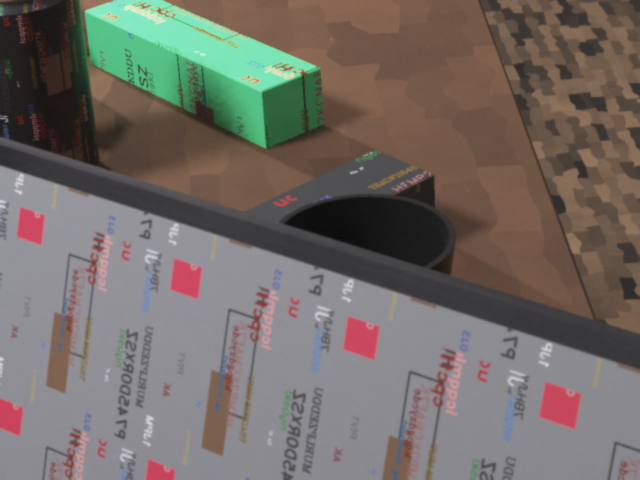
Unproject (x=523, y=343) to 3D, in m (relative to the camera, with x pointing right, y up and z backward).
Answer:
(0.065, -0.033, -0.621)

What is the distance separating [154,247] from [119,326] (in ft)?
0.116

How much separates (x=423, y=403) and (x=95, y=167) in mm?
165

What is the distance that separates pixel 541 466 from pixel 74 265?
0.674 feet

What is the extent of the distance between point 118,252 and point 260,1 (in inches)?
26.85

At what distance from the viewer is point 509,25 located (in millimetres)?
3506

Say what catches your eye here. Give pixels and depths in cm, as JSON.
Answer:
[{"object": "box", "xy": [207, 69], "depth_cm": 118.6}]

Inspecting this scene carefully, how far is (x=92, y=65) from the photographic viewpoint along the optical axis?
129.4cm

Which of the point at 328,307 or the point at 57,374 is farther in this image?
the point at 57,374

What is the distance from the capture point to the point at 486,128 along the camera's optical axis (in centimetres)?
117.7

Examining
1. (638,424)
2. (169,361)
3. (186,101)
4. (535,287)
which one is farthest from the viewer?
(186,101)

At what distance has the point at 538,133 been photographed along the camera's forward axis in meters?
3.116

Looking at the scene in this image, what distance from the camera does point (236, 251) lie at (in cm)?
68.5

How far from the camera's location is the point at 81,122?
112.2cm

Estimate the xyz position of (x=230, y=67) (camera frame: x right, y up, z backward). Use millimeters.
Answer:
(-54, 105, -1182)

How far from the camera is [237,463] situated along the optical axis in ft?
2.280

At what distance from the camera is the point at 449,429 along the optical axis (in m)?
0.641

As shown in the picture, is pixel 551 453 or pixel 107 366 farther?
pixel 107 366
